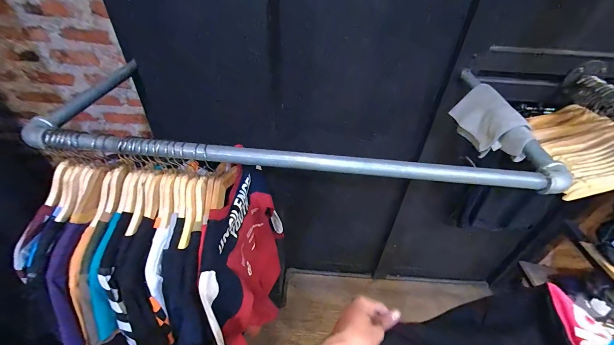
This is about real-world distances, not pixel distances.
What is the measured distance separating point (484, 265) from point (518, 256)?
0.150m

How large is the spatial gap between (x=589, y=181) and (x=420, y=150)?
0.414 m

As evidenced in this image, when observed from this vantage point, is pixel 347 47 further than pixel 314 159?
Yes

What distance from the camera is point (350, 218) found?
5.041ft

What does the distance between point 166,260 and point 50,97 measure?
0.793 metres

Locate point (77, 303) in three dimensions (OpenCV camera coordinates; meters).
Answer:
(-0.413, 0.236, 0.485)

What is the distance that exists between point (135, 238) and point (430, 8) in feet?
2.885

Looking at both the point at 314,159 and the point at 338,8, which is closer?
the point at 314,159

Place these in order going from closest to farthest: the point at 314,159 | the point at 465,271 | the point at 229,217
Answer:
the point at 314,159
the point at 229,217
the point at 465,271

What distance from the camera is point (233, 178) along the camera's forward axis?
1.856 ft

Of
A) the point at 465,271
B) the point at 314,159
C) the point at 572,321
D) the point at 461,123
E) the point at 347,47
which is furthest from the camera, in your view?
the point at 465,271

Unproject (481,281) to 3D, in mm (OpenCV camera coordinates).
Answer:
(906, 568, 1413)

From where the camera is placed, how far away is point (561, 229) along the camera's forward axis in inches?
47.76

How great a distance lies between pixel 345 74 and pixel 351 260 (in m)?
1.098

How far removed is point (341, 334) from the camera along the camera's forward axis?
1.288 ft

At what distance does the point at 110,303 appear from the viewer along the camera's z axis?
1.669ft

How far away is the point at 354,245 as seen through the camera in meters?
1.562

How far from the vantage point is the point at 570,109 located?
0.787 meters

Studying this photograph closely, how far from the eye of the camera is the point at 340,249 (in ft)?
5.111

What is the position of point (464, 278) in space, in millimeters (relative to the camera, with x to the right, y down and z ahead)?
(834, 566, 1446)

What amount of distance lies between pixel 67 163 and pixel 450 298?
5.574 feet

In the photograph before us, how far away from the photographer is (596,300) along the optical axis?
1.086m

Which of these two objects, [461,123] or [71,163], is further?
[461,123]
